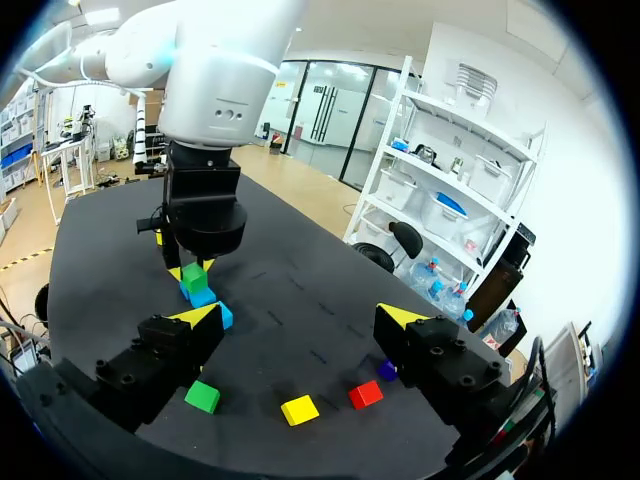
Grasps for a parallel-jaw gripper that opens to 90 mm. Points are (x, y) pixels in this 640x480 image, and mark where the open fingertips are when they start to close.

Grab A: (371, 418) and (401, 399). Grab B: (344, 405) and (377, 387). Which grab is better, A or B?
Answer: B

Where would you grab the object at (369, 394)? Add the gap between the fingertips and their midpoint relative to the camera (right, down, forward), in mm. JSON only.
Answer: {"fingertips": [[354, 381], [366, 414]], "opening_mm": 54, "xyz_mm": [72, 221, 213]}

